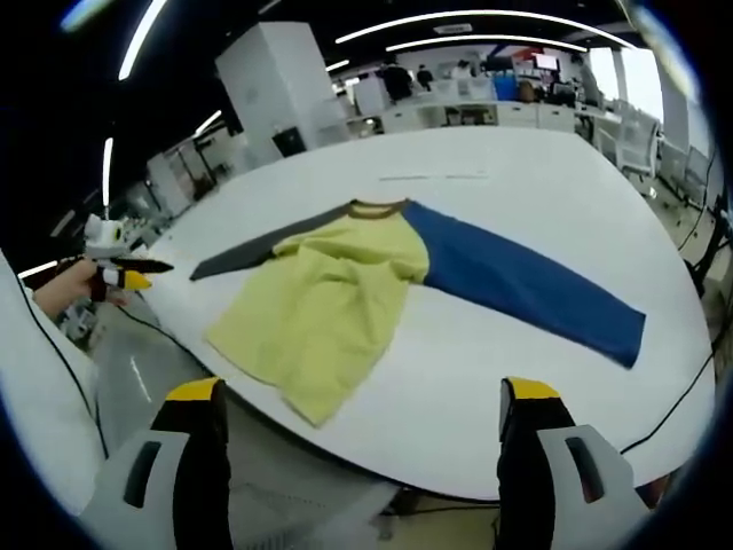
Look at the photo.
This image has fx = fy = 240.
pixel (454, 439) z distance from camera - 6.3 in
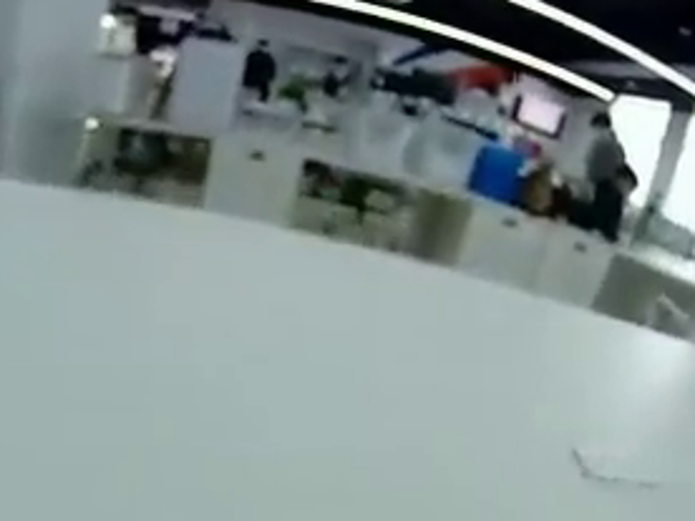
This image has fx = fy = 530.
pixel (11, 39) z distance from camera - 76.2 in
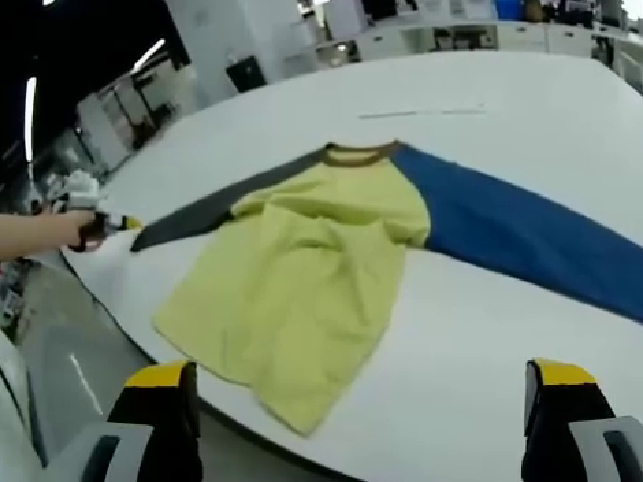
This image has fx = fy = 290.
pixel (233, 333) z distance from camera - 11.4 in
